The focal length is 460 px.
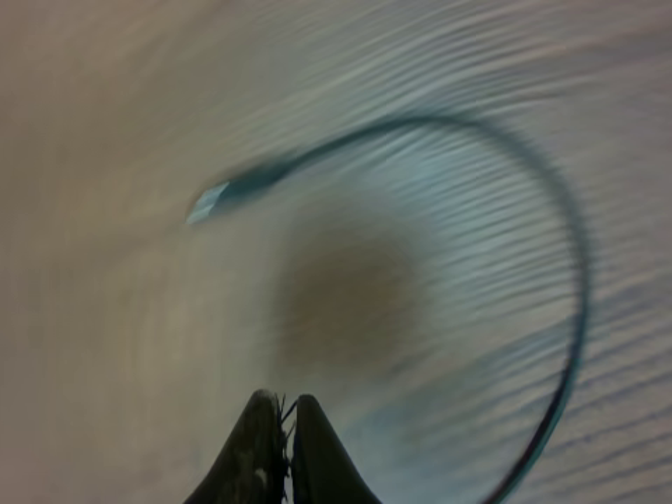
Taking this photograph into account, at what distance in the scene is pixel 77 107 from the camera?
212 mm

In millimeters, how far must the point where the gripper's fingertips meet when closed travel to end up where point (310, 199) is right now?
122

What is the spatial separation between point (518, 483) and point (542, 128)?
0.147m

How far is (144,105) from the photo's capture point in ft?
0.683

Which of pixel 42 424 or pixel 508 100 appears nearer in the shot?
pixel 508 100

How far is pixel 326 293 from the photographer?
202 millimetres

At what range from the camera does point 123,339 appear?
212 millimetres

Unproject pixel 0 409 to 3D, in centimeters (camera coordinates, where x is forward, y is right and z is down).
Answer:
(21.9, -17.4, 8.2)

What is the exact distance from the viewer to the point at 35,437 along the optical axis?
0.217 m

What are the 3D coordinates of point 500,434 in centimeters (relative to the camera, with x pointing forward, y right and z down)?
(19.6, 6.8, 7.6)

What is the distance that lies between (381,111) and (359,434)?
0.141m

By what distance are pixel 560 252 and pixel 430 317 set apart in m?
0.058

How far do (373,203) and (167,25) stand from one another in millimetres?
129

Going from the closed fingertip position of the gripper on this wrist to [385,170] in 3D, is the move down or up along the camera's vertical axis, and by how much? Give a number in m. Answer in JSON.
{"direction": "up", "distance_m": 0.070}

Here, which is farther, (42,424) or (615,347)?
(42,424)

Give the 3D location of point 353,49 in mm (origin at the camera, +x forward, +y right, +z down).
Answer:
(199, 7, -88)

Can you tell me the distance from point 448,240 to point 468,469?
9.8cm

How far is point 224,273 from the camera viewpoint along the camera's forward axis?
20.6 centimetres

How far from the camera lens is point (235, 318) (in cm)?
20.6

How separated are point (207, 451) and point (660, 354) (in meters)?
0.195

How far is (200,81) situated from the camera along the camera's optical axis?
20.5 cm

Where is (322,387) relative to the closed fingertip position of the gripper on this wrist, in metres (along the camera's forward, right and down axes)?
(0.108, 0.003, 0.026)

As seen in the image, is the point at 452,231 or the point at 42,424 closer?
the point at 452,231

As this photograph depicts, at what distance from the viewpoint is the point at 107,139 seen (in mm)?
210

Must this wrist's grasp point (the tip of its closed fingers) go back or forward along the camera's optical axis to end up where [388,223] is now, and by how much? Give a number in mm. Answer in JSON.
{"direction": "forward", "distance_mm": 104}
